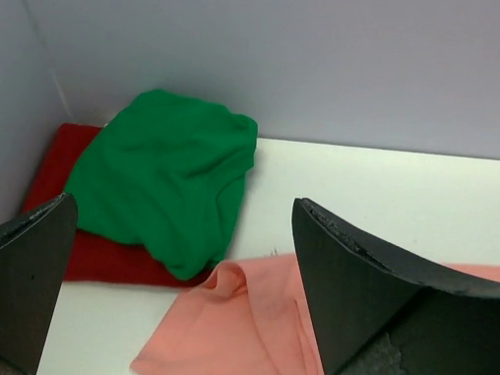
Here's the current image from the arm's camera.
Across, is the crumpled green t-shirt at (162, 173) bigger than 10 centimeters?
Answer:
Yes
Find the distance between the crumpled green t-shirt at (162, 173) and the camera. Reply in plain English.
Answer:
40.3 centimeters from the camera.
Guess how far the red t-shirt at (106, 260) is from the lens. Reply in plain English.
Answer:
I'd say 39.0 centimeters.
What's the length of the vector from the crumpled green t-shirt at (162, 173) to the red t-shirt at (106, 260)? Reply in plain English.
Answer:
Straight line: 10.5 centimeters.
